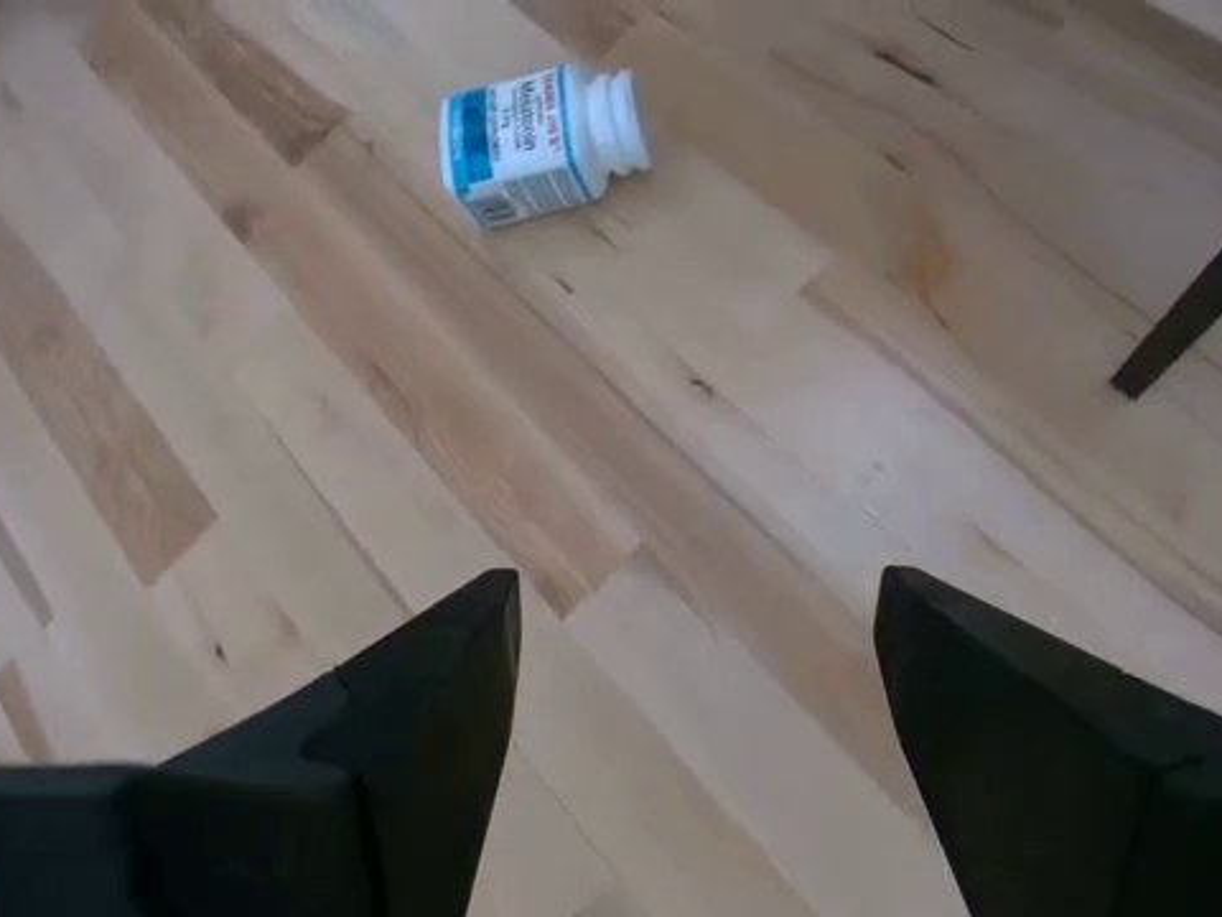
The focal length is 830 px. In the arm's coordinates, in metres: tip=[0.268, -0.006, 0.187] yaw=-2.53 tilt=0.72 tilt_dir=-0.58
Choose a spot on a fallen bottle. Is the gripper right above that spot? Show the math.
Fallen bottle: at (535, 141)
Going straight down, the gripper lands at: (836, 678)
Offset right in the image ~ -0.099 m
Offset up in the image ~ 0.206 m
Image right, in the arm's axes = (cos(yaw), sin(yaw)) = (cos(-2.53), sin(-2.53)) = (-0.819, -0.574)
Image up, in the arm's axes = (-sin(yaw), cos(yaw)) = (0.574, -0.819)
Move = offset right * image right + offset up * image up = -0.099 * (-0.819, -0.574) + 0.206 * (0.574, -0.819) = (0.199, -0.112) m
New position = tip + move = (0.268, -0.006) + (0.199, -0.112) = (0.467, -0.118) m
Length of the move = sqrt(0.199**2 + (-0.112)**2) = 0.228 m
Lined up (within 0.02 m)? 0.228 >= 0.02, so no
